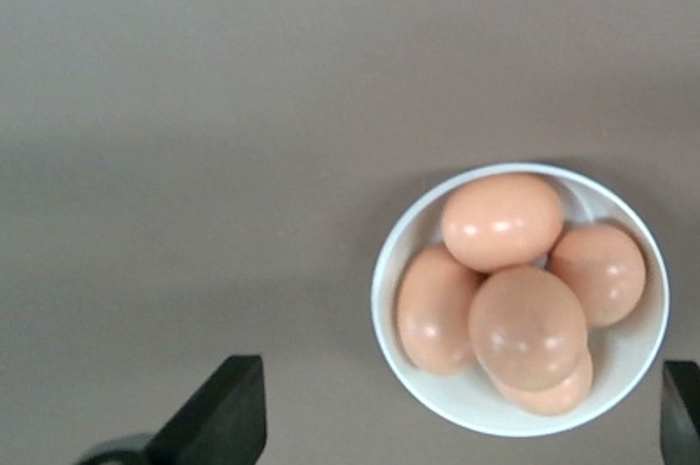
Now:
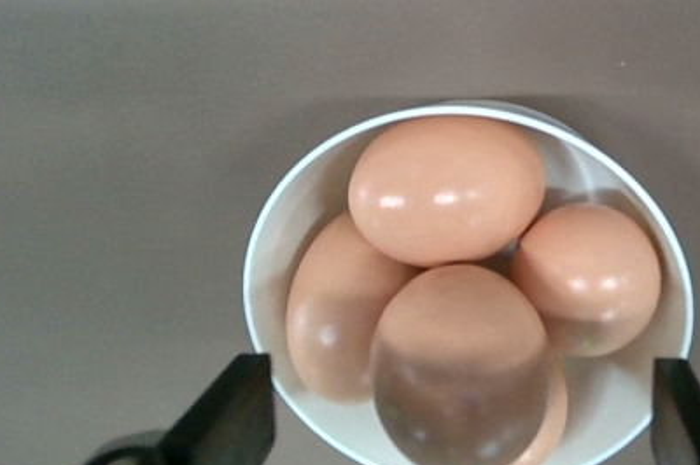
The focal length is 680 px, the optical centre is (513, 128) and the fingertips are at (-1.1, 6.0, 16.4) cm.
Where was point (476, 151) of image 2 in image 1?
[519, 194]
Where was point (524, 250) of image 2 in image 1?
[555, 256]
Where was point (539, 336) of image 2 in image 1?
[574, 303]
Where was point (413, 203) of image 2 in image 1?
[483, 232]
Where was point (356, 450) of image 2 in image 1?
[451, 413]
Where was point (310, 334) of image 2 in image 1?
[418, 330]
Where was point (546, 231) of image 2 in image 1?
[568, 244]
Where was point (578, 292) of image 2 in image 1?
[594, 279]
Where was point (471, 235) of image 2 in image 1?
[521, 248]
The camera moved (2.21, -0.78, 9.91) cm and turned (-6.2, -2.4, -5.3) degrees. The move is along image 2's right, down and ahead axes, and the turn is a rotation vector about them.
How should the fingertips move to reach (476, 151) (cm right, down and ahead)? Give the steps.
Match in image 1: (519, 194)
Lens distortion: small
Without the rotation = (519, 194) rotated by (6.2, 2.4, 5.3) degrees = (545, 122)
Disparity in x = 545 - 476 = 69 px
Pixels from centre = 545 - 513 = 32 px
Depth = (focal length * move right - pixels from centre * move ahead) / disparity = (680 * 2.21 - 32 * 9.91) / 69 = (1502.8 - 317.12) / 69 = 1185.68 / 69 = 17.2 cm
Right of the camera = (x - centre x) * depth / focal length = (476 - 513) * 17.2 / 680 = -0.9 cm
Down from the camera = (y - centre y) * depth / focal length = (151 - 128) * 17.2 / 680 = 0.6 cm
From the fingertips = (right, down, depth) - fingertips = (-0.9, 0.6, 17.2) - (-1.1, 6.0, 16.4) = (0.2, -5.4, 0.8) cm
If I closed now, would that point be between the fingertips? no
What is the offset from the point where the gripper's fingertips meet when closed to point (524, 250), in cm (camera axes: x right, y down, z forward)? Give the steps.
Match in image 1: (555, 256)
Lens distortion: small
Without the rotation = (555, 256) rotated by (6.2, 2.4, 5.3) degrees = (574, 186)
Disparity in y = 186 - 250 = -64 px
Pixels from centre = 186 - 128 = 58 px
Depth = (focal length * move down - pixels from centre * move ahead) / disparity = (680 * (-0.78) - 58 * 9.91) / (-64) = (-530.4 - 574.78) / (-64) = -1105.18 / (-64) = 17.3 cm
Right of the camera = (x - centre x) * depth / focal length = (524 - 513) * 17.3 / 680 = 0.3 cm
Down from the camera = (y - centre y) * depth / focal length = (250 - 128) * 17.3 / 680 = 3.1 cm
From the fingertips = (right, down, depth) - fingertips = (0.3, 3.1, 17.3) - (-1.1, 6.0, 16.4) = (1.4, -2.9, 0.9) cm
If I closed now, would that point be between the fingertips? no
